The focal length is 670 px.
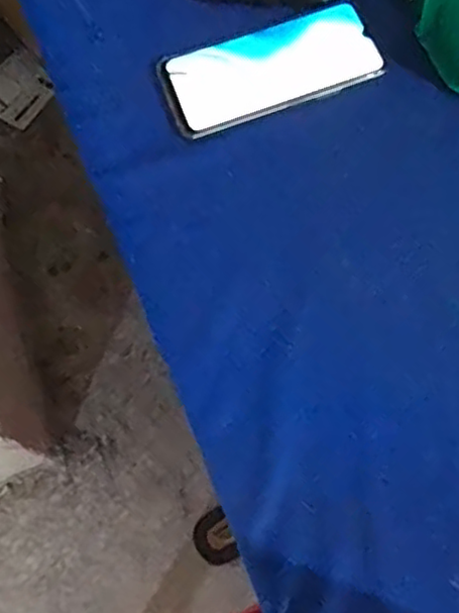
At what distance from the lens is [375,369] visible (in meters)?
0.423

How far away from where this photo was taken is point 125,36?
52.3cm

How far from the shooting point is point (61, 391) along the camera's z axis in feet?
3.924

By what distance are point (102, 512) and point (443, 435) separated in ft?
2.675

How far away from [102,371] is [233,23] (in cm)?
78.2

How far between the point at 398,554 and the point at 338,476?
56mm

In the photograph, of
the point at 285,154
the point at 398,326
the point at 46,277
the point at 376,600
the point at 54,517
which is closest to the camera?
the point at 376,600

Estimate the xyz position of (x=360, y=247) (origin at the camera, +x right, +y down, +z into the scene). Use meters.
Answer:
(0.089, -0.040, 0.448)

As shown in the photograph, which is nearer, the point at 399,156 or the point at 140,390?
the point at 399,156

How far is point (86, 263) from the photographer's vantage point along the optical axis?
1.260 metres

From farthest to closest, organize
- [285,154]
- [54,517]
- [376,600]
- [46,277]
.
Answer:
1. [46,277]
2. [54,517]
3. [285,154]
4. [376,600]

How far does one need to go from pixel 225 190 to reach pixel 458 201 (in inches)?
6.45

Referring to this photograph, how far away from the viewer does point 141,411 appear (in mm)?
1153

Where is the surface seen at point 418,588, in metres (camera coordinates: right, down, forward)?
(0.106, 0.158, 0.372)

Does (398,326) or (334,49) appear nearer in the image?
(398,326)

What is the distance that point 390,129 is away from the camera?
18.66 inches

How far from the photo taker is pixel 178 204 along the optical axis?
1.557 feet

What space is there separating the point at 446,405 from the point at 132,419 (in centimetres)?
80.9

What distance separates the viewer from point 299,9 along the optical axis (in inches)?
20.16

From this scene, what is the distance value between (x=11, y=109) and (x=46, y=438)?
2.263 feet

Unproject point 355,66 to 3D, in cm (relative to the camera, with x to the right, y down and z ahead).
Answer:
(9.4, -17.9, 49.2)

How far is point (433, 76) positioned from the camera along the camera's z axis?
488 mm

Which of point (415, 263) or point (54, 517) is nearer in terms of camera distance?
point (415, 263)
